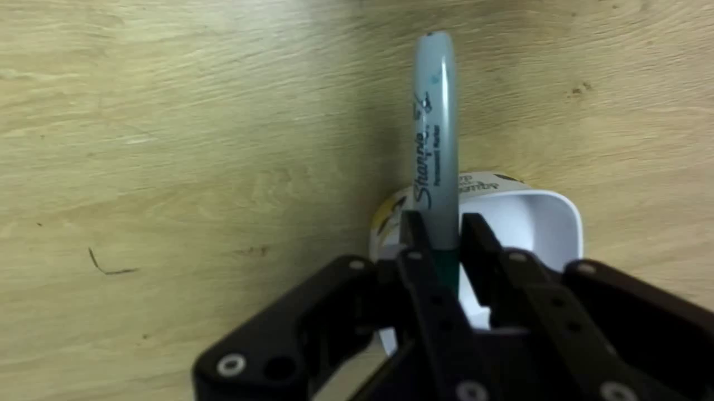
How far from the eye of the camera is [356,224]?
0.362m

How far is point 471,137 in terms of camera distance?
35.0 centimetres

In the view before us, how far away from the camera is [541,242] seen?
391mm

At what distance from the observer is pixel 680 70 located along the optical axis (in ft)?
1.190

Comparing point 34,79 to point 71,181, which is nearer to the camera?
point 34,79

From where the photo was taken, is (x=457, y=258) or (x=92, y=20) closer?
(x=457, y=258)

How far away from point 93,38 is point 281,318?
268 millimetres

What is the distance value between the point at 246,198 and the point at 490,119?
0.214 m

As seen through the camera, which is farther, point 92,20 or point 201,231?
point 201,231

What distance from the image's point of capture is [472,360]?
0.256 ft

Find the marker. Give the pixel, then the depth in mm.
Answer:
(437,140), 164 mm

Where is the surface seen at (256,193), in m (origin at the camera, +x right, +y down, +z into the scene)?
(-0.084, -0.007, 0.333)

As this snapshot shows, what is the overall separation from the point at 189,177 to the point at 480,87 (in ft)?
0.797

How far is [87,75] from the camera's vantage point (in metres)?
0.277

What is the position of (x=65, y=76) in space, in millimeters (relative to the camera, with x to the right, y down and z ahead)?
(-197, -84, 275)

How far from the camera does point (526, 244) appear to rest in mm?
408

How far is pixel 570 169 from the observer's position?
0.382m

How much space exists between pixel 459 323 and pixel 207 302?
1.058ft
